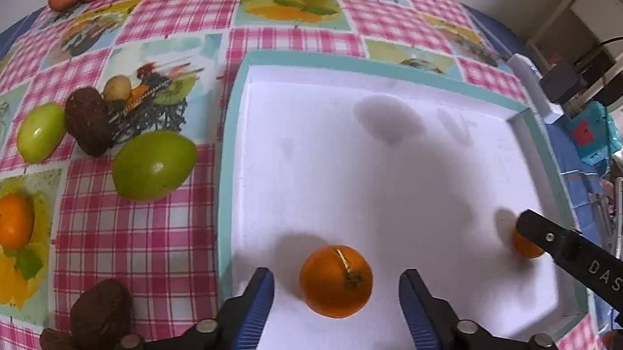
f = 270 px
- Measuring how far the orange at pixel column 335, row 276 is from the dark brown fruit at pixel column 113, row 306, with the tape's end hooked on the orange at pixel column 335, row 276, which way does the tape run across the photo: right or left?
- left
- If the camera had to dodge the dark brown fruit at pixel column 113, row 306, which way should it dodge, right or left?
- right
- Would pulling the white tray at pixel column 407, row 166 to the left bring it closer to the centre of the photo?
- yes
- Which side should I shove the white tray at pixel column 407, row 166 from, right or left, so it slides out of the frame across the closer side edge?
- left
